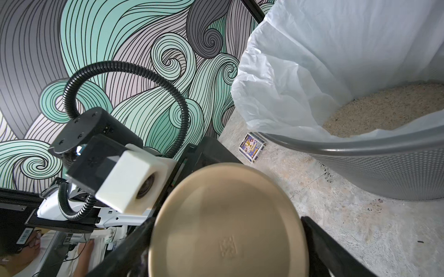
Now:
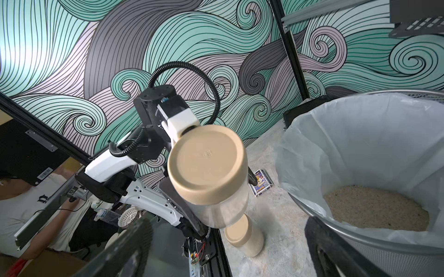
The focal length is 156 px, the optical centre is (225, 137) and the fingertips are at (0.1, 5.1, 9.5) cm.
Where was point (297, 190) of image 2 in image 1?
[271, 123]
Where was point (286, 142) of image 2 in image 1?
[244, 72]
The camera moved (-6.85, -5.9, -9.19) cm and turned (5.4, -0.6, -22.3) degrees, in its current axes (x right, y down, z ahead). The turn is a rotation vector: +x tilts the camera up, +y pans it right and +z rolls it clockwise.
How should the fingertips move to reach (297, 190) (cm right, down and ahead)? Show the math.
Same point in image 1: (271, 123)
Lens distortion: small, but non-square pixels can throw off triangulation
Depth ≈ 25.4 cm
Right of the camera ≈ 11.6 cm
Down from the camera ≈ 8.1 cm
Offset = (right, down, depth) - fingertips = (11.6, 8.1, 25.4) - (0.1, 5.1, 9.5) = (11.5, 3.0, 15.9) cm
Is that point where the fingertips would close? no
